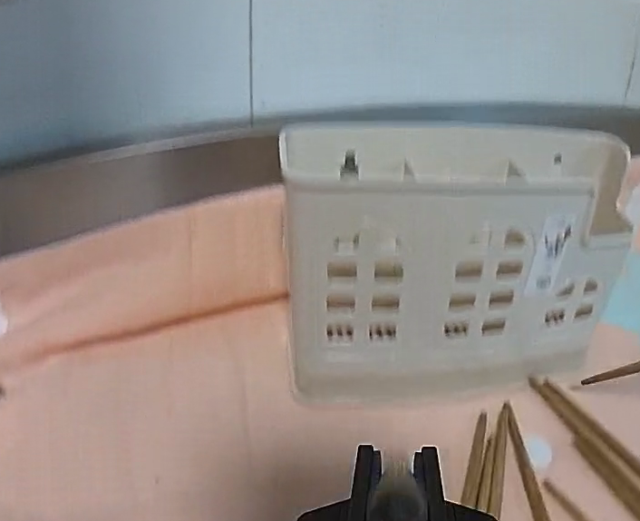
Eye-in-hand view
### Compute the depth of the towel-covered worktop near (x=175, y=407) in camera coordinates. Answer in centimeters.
The depth is 31.0 centimeters.

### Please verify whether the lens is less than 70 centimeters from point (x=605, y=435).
yes

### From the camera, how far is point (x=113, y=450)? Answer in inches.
11.1 inches.

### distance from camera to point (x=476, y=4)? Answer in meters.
Roughly 0.363 meters.

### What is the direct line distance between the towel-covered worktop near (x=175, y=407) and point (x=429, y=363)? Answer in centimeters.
14.8 centimeters or so.

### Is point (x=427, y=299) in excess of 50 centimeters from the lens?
no

